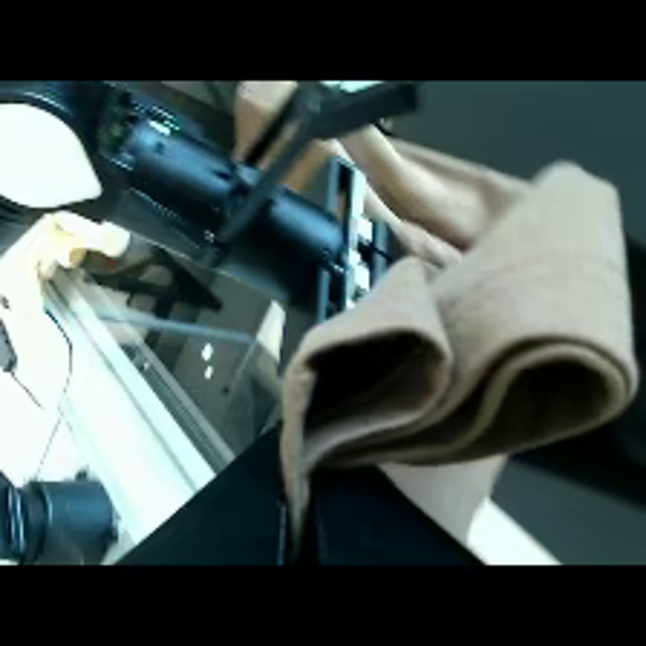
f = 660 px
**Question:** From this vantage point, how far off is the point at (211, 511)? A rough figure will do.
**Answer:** The camera is 0.11 metres from the point at (211, 511).

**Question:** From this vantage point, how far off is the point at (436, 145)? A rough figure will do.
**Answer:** The camera is 0.48 metres from the point at (436, 145).

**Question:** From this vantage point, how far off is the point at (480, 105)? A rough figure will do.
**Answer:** The camera is 0.46 metres from the point at (480, 105).

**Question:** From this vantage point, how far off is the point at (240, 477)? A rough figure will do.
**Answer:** The camera is 0.13 metres from the point at (240, 477).

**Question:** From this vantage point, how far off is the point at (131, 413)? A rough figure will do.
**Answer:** The camera is 0.74 metres from the point at (131, 413).

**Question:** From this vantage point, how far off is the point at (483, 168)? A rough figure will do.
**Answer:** The camera is 0.45 metres from the point at (483, 168).

